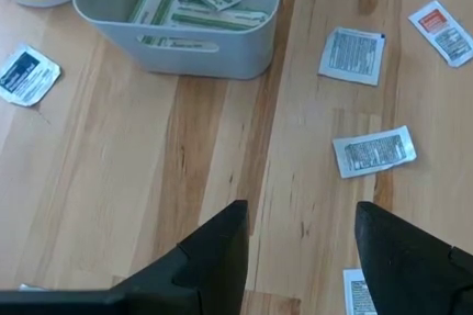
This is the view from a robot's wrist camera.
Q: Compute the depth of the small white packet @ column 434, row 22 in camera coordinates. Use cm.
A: 31.2 centimetres.
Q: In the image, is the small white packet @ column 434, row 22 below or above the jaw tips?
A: Above.
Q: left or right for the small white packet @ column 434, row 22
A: Right.
